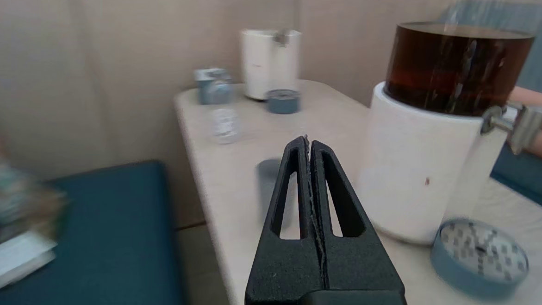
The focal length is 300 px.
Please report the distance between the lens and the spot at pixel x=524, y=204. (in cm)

Maybe 61.4 cm.

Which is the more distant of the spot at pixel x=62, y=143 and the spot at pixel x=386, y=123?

The spot at pixel x=62, y=143 sits farther back.

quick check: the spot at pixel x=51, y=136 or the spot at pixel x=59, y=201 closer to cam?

It's the spot at pixel x=59, y=201.

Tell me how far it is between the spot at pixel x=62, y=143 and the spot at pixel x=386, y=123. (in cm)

About 123.0 cm apart.

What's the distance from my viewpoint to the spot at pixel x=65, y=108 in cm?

That's 113.4 cm.

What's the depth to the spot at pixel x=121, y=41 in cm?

Approximately 110.3 cm.

